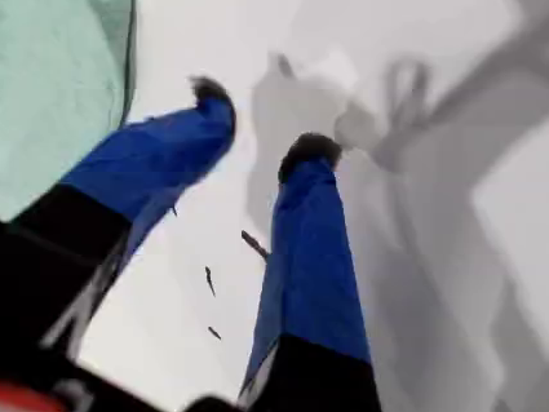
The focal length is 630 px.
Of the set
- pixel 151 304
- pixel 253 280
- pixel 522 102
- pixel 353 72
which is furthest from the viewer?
pixel 151 304

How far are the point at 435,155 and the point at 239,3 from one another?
3.07 inches

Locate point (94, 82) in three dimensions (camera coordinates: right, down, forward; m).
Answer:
(-0.065, -0.045, 0.234)

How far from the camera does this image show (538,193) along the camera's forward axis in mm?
151

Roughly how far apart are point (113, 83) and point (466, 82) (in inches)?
4.98

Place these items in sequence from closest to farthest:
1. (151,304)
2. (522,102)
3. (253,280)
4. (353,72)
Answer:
1. (522,102)
2. (353,72)
3. (253,280)
4. (151,304)

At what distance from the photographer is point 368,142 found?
0.176 meters

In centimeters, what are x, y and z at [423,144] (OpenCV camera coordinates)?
(3.9, -1.6, 16.7)

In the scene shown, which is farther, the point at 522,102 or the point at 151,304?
the point at 151,304

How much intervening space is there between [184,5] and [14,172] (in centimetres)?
12.0

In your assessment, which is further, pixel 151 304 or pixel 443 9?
pixel 151 304

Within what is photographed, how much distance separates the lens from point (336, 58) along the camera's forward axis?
178mm

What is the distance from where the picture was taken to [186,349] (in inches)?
9.28

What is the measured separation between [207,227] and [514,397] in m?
0.110

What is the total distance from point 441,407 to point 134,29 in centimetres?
15.9

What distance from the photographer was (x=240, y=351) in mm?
219

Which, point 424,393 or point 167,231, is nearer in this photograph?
point 424,393

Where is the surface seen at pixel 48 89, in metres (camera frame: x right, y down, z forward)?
(-0.088, -0.046, 0.251)

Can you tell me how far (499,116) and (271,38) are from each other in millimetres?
72

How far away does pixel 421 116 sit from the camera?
0.166 m

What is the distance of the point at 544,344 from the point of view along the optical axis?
156 millimetres

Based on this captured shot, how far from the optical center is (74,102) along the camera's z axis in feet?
0.800

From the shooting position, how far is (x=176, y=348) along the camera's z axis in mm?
239
